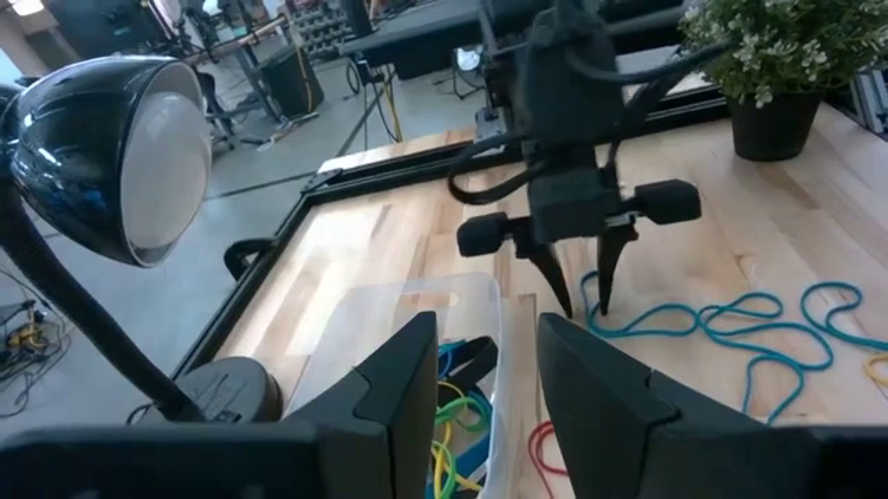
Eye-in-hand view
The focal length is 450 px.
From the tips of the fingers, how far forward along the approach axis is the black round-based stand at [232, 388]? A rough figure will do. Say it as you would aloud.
nine inches

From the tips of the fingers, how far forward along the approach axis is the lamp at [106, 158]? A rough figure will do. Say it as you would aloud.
five inches

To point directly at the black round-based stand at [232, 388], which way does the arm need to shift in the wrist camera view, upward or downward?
down

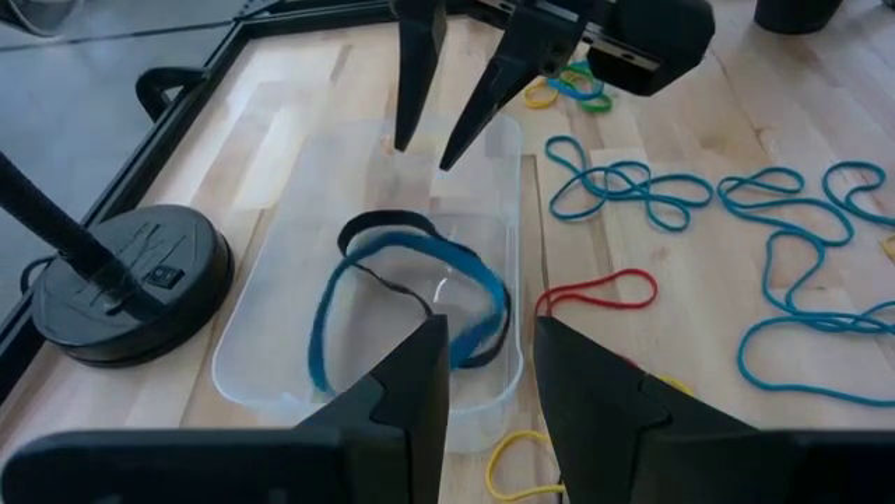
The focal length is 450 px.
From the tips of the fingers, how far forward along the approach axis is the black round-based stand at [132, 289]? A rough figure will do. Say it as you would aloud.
seven inches

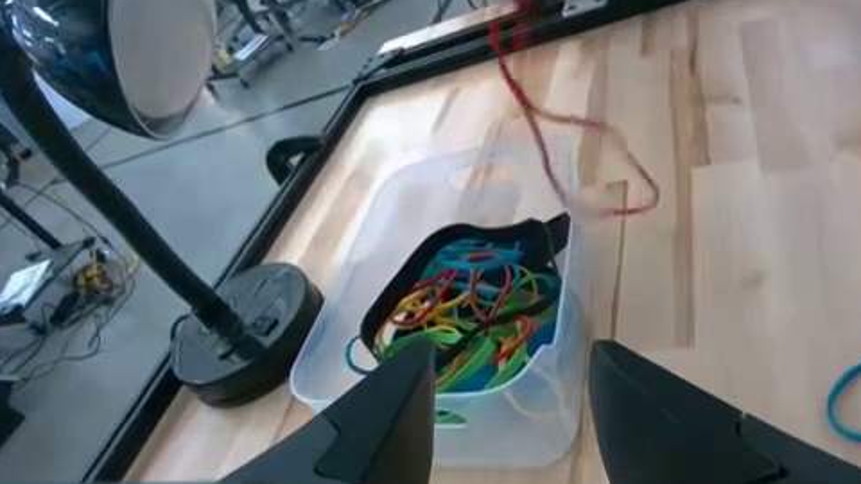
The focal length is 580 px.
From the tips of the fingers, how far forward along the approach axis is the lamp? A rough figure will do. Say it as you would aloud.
seven inches

